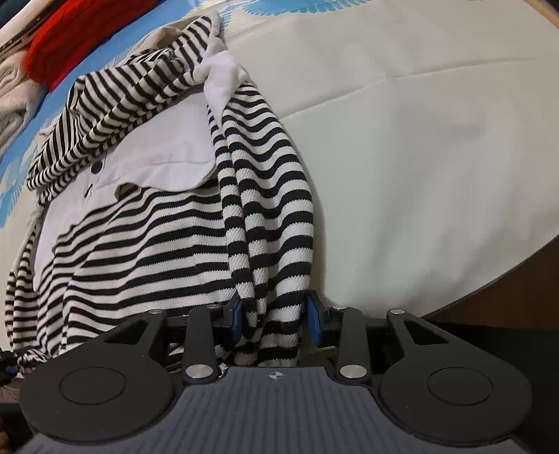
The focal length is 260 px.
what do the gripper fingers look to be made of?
They look like black plastic.
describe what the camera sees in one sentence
A black and white striped garment lies on a pale cloth-like surface with the black gripper jaws over its near edge, and a red item and some light fabric sit at the upper left.
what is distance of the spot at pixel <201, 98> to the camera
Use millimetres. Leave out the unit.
251
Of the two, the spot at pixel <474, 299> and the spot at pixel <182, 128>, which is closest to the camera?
spot at pixel <474, 299>
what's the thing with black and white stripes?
It's a piece of clothing, seemingly a long-sleeved top.
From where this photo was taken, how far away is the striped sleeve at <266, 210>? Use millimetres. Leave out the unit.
154
